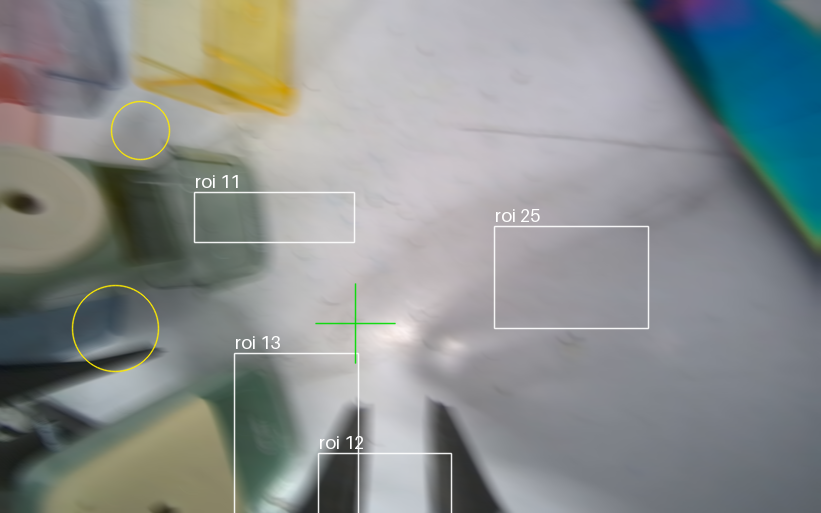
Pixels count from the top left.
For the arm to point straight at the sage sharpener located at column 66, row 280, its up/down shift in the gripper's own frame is 2 centimetres up.
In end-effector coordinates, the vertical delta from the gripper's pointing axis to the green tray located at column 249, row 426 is 4 centimetres down.
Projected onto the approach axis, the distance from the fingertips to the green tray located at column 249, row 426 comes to 2 centimetres.
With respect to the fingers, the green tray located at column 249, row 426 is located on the left.
